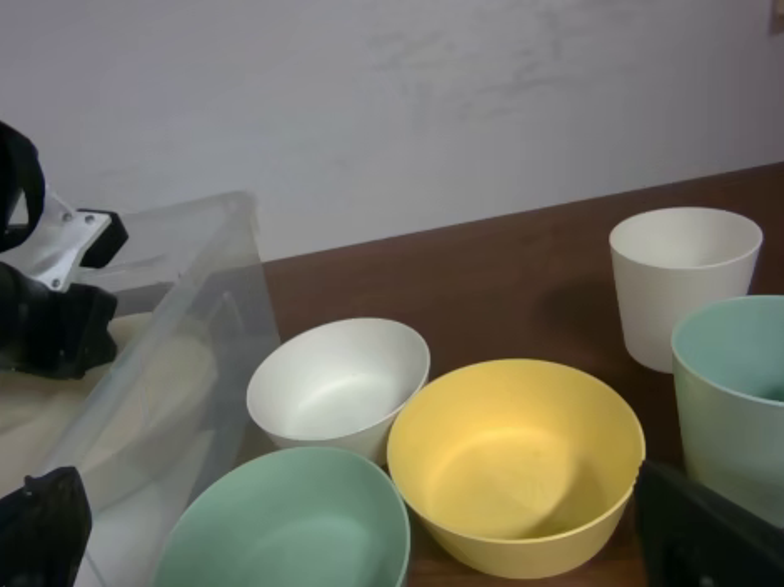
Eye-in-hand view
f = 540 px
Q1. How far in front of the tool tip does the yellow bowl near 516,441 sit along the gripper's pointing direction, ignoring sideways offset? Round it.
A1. 18 centimeters

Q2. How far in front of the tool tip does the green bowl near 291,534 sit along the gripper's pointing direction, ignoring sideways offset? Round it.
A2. 14 centimeters

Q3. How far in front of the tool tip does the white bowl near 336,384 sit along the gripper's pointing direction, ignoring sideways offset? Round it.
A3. 27 centimeters

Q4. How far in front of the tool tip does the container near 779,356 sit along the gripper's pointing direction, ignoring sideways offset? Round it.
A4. 15 centimeters

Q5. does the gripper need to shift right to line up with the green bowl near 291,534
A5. no

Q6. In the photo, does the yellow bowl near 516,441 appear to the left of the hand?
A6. no

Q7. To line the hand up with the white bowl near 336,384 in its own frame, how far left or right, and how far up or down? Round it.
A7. left 1 centimeter, then down 15 centimeters

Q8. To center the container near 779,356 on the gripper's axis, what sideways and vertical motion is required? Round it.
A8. right 21 centimeters, then down 6 centimeters

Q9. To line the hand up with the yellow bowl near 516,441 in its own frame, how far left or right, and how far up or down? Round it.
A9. right 10 centimeters, then down 14 centimeters

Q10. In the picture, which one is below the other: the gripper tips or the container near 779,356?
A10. the gripper tips

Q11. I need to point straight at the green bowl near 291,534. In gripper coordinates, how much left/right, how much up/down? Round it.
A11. left 3 centimeters, then down 17 centimeters

